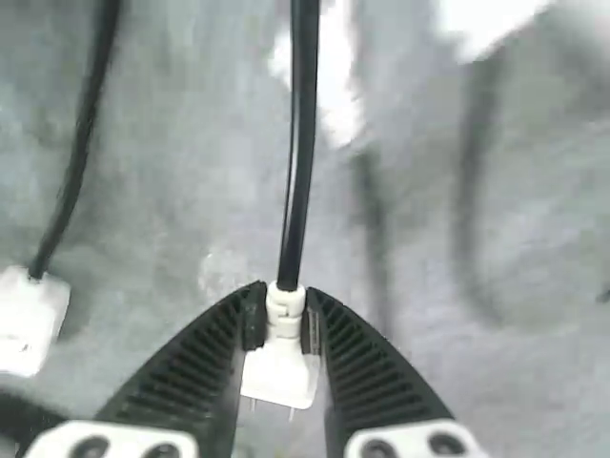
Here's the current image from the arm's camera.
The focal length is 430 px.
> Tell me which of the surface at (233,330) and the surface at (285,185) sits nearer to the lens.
surface at (233,330)
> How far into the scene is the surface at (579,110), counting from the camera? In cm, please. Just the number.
14.0
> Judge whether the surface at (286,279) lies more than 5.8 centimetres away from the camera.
Yes.
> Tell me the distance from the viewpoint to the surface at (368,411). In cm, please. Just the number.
8.5
